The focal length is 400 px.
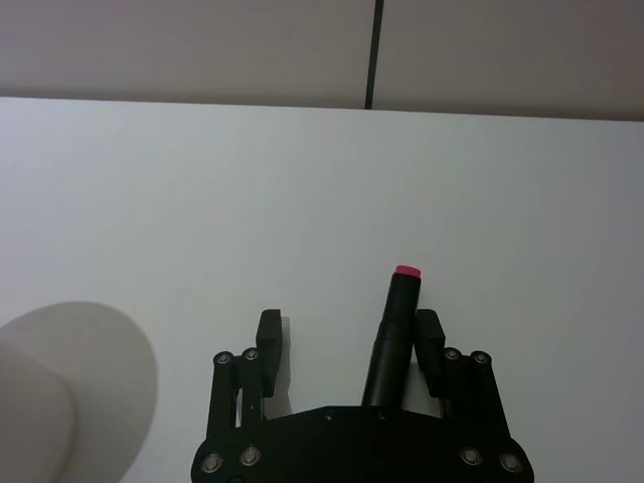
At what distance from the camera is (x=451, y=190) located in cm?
21.8

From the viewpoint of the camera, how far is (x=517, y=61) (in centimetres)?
23.2

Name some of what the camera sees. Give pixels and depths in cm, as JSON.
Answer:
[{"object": "white paper cup", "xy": [30, 427], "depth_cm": 14.4}]

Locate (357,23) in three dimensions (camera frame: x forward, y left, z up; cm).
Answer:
(22.0, -1.9, 12.2)

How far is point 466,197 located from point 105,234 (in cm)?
19.5

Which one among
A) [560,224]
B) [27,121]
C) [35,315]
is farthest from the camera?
[27,121]

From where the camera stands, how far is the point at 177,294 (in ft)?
0.616

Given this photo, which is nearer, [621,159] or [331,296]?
[331,296]

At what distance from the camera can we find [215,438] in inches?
4.25

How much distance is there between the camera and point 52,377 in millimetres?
165

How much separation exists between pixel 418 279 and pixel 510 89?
0.512 feet

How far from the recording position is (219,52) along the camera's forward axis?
0.242m

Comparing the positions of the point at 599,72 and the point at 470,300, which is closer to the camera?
the point at 470,300

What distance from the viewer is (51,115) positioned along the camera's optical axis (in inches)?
10.12

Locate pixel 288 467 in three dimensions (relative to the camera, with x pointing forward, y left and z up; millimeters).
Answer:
(100, 9, -57)

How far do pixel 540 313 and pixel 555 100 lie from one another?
153 millimetres

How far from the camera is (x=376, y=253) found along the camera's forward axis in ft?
0.651

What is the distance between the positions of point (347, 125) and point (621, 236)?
0.534 feet
